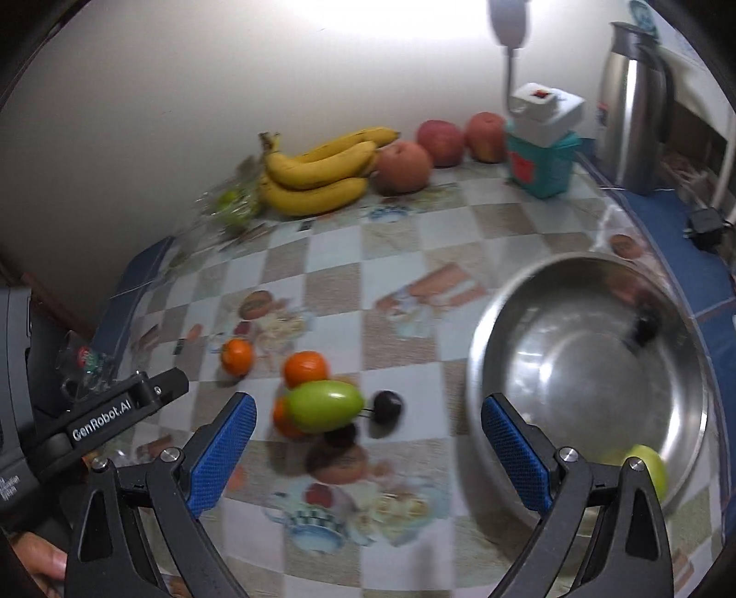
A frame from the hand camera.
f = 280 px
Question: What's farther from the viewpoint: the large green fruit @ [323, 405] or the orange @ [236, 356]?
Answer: orange

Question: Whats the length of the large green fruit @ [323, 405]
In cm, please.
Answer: 5.0

